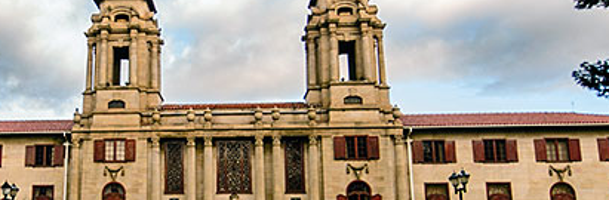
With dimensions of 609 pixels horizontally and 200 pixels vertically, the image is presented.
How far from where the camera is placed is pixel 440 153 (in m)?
39.5

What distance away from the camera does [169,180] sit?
38160mm

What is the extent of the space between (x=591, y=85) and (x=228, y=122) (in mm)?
24286

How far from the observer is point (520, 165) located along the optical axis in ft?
129

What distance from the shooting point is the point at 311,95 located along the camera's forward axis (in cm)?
4121

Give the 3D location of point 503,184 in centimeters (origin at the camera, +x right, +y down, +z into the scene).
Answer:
(1063, 460, 3908)

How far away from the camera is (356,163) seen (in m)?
38.3

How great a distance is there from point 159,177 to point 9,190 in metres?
15.0

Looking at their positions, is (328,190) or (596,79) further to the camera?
(328,190)

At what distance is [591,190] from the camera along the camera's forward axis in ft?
128

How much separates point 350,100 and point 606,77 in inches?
884

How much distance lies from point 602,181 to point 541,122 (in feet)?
14.1

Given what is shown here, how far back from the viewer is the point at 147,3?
136ft

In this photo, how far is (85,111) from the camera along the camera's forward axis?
38.6m

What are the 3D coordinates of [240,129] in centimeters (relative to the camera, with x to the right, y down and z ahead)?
(-364, 167, 3858)

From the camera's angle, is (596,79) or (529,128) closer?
(596,79)

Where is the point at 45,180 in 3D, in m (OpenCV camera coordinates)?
(-14.71, 4.55, 37.62)

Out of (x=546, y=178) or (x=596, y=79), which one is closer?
(x=596, y=79)

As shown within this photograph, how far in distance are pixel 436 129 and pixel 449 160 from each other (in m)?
1.85

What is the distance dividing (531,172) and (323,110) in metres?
11.6

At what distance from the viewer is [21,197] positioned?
37269mm
